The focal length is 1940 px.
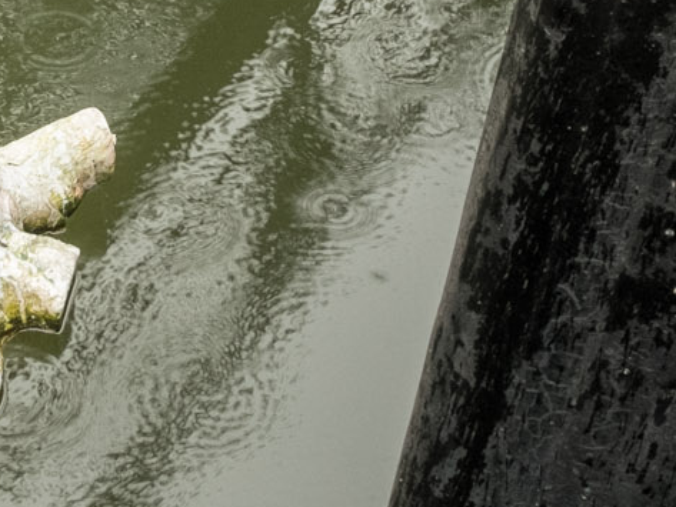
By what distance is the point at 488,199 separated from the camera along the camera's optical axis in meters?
2.36

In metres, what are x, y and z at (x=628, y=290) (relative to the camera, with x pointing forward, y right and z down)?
(2.36, 0.34, 0.04)

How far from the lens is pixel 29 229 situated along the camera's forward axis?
3.93 meters

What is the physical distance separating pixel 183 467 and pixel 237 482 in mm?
107

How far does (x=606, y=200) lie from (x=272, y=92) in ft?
7.52

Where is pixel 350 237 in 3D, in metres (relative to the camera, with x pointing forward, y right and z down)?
(4.22, 0.02, -0.03)

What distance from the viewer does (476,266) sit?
2.41 metres

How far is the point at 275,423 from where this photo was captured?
3.84m

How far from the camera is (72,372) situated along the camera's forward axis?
12.6 ft

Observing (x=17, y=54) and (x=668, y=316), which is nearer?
(x=668, y=316)

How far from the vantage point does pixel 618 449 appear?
2549mm

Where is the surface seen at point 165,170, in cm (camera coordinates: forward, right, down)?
(425, -38, -18)

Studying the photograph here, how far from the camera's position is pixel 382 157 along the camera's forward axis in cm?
440

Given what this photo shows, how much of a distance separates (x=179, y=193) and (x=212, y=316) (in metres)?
0.35

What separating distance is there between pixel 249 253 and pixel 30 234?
52cm

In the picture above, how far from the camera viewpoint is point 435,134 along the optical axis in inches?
176

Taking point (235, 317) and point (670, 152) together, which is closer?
point (670, 152)

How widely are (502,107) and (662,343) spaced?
0.35 metres

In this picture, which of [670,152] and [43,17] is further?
[43,17]

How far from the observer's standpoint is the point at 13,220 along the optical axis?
12.5ft

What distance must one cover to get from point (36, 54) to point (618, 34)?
8.29ft
